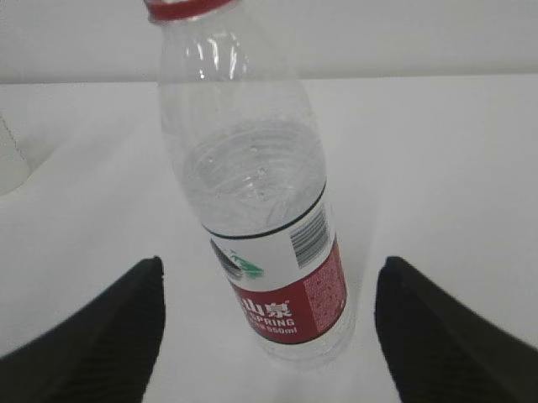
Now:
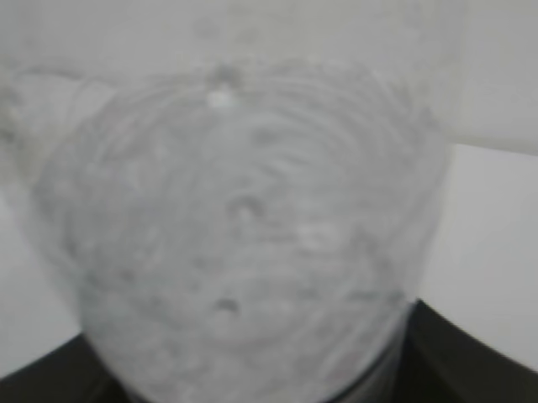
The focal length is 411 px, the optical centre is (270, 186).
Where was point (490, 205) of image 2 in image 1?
[447, 122]
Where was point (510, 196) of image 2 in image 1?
[464, 111]
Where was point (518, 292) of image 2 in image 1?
[474, 187]
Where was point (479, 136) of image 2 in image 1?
[433, 64]
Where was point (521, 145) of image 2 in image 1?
[471, 65]
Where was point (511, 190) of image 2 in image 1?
[464, 106]
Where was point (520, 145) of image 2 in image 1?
[470, 66]
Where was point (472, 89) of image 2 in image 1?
[419, 22]
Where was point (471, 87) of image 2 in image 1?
[418, 20]
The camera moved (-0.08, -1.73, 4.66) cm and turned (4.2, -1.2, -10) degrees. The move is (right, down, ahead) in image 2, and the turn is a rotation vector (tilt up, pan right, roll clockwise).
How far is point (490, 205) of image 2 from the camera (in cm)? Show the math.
Match in image 1: (447, 122)
Lens distortion: small
Without the rotation = (447, 122) rotated by (-4.2, 1.2, 10) degrees = (462, 184)
Parallax in x = 462 - 490 = -28 px
Pixels from centre = 462 - 270 = 192 px
Depth = (focal length * move right - pixels from centre * move ahead) / parallax = (411 * (-0.08) - 192 * 4.66) / (-28) = (-32.88 - 894.72) / (-28) = -927.6 / (-28) = 33.1 cm
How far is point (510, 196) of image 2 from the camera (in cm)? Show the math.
Match in image 1: (464, 111)
Lens distortion: small
Without the rotation = (464, 111) rotated by (-4.2, 1.2, 10) degrees = (481, 177)
Parallax in x = 481 - 510 = -29 px
Pixels from centre = 481 - 270 = 211 px
Depth = (focal length * move right - pixels from centre * move ahead) / parallax = (411 * (-0.08) - 211 * 4.66) / (-29) = (-32.88 - 983.26) / (-29) = -1016.14 / (-29) = 35.0 cm
